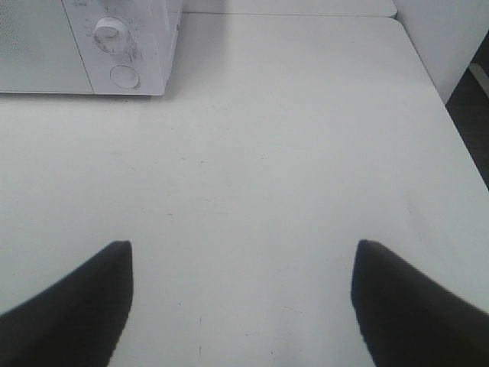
Projected onto the approach axis, the distance from the fingertips to the round button at 124,76 comes to 39.7 centimetres.
To line the gripper up with the round button at 124,76, it needs to move 14.3 centimetres to the left.
The fingertips will meet the microwave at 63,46 after a gripper-frame move of 20.4 centimetres to the left, 4.5 centimetres up and 37.6 centimetres forward.
